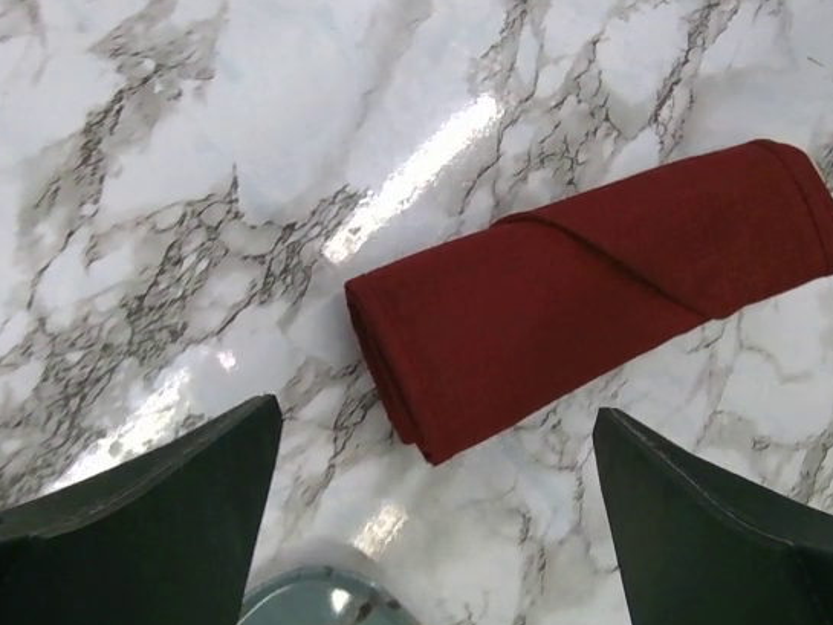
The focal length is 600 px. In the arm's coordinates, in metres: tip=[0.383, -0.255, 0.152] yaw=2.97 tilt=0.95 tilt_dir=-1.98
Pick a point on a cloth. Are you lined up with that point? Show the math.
Cloth: at (491, 323)
Going straight down, the gripper lands at: (355, 399)
Gap right in the picture ≈ 0.057 m
Gap up in the picture ≈ 0.034 m
Picture right, in the arm's axes = (cos(yaw), sin(yaw)) = (cos(2.97), sin(2.97)) = (-0.985, 0.171)
Picture up, in the arm's axes = (-sin(yaw), cos(yaw)) = (-0.171, -0.985)
Move = gap right × picture right + gap up × picture up = 0.057 × (-0.985, 0.171) + 0.034 × (-0.171, -0.985) = (-0.062, -0.024) m
New position = tip + move = (0.383, -0.255) + (-0.062, -0.024) = (0.321, -0.279) m
Length of the move = √((-0.062)² + (-0.024)²) = 0.066 m
Lined up (within 0.02 m)? 0.066 ≥ 0.02, so no
